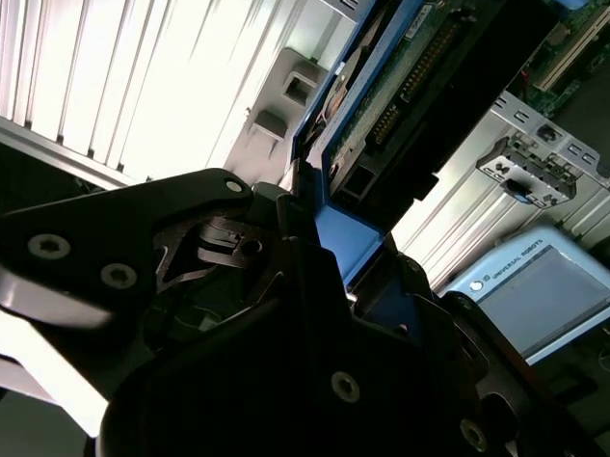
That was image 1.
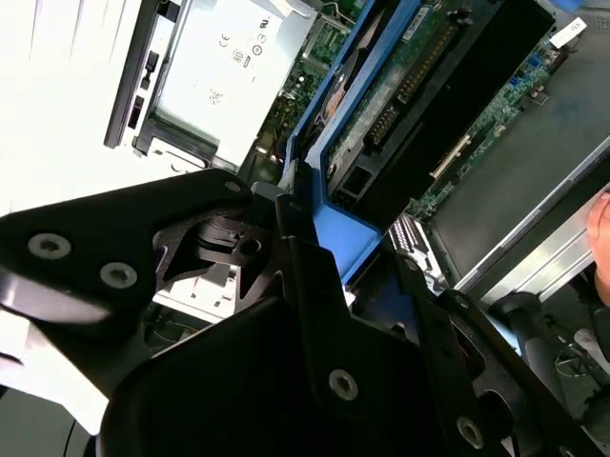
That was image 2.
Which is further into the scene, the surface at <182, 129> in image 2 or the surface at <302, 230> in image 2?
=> surface at <182, 129> in image 2
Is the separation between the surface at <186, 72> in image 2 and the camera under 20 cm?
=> Nope.
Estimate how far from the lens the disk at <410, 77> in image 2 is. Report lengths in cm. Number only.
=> 11.9
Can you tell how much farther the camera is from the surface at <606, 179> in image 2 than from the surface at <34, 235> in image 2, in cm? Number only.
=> 22.6
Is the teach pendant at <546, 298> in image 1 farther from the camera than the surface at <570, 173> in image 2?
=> Yep.
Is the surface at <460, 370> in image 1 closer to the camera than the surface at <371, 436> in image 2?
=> Nope.
